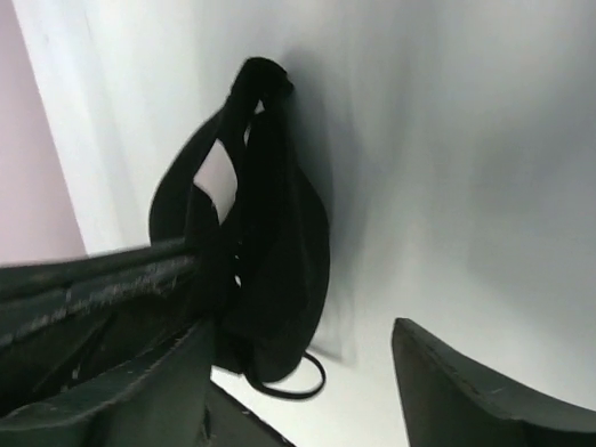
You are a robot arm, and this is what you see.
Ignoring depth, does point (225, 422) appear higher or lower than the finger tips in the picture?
lower
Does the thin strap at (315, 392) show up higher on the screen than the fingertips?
no
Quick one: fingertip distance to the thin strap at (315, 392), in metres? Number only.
0.145
